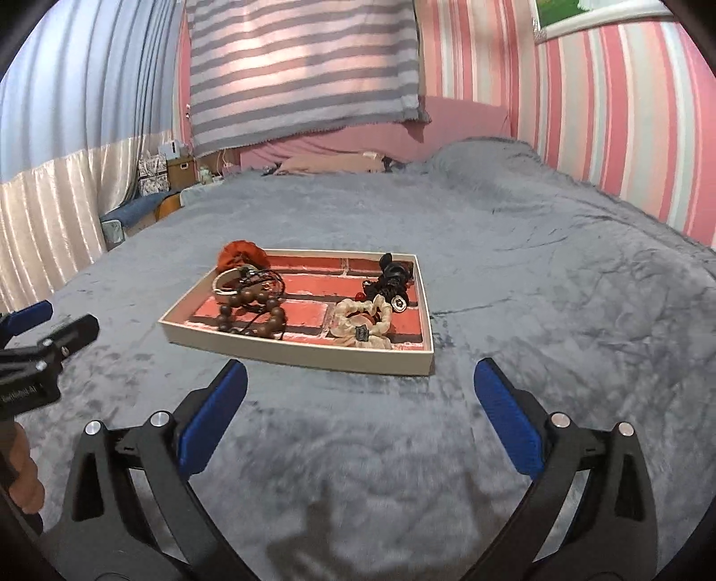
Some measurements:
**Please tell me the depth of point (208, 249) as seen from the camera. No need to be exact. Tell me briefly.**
From where the picture was taken, point (208, 249) is about 0.58 metres away.

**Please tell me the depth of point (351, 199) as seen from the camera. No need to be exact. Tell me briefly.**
From where the picture was taken, point (351, 199) is about 0.92 metres away.

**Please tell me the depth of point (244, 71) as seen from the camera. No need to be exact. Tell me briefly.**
From where the picture was taken, point (244, 71) is about 1.42 metres away.

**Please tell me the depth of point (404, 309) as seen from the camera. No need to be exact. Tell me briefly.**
From where the picture was taken, point (404, 309) is about 0.37 metres away.

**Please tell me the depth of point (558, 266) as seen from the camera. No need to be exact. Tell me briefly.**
From where the picture was taken, point (558, 266) is about 0.41 metres away.

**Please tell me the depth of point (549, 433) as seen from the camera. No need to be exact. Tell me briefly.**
From where the picture was taken, point (549, 433) is about 0.06 metres away.

